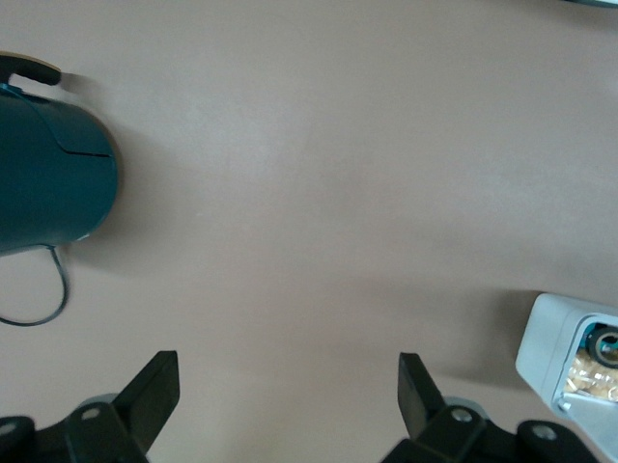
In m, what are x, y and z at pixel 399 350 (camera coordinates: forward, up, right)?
(0.624, -0.192, 0.146)

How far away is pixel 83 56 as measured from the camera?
586 mm

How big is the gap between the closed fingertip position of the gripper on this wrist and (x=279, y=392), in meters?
0.53

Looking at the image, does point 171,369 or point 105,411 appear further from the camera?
point 171,369

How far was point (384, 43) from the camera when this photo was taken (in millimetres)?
556

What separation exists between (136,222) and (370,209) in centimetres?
38.6

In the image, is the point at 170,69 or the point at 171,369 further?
the point at 170,69

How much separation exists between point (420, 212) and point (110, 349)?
1.913 feet

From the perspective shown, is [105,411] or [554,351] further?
[554,351]

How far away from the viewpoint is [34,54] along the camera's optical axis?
0.59 meters

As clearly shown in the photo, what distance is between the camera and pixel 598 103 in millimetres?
550

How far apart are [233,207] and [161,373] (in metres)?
0.49

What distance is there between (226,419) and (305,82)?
0.59 m

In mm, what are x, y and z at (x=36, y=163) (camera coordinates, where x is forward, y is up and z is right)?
(440, 86, -327)

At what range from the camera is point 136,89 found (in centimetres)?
58.8

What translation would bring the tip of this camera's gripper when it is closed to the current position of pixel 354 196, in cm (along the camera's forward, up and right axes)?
(42.8, 12.4, 7.8)

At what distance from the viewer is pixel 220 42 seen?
570 mm

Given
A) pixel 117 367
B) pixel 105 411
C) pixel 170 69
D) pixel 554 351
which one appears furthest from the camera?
pixel 117 367

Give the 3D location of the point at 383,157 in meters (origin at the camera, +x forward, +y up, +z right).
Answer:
(0.581, 0.121, 0.111)

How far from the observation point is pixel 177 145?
23.53 inches

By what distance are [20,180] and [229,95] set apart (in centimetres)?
30.2

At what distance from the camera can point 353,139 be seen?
0.58 metres

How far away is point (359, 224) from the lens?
59.8cm

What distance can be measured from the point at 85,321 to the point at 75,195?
262 mm

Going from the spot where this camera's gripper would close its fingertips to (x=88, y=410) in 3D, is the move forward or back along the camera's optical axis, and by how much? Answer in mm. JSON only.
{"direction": "back", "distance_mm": 60}

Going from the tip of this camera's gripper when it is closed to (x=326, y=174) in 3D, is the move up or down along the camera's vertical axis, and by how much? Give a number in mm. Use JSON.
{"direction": "up", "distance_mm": 159}

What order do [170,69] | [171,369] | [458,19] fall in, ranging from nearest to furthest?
1. [171,369]
2. [458,19]
3. [170,69]
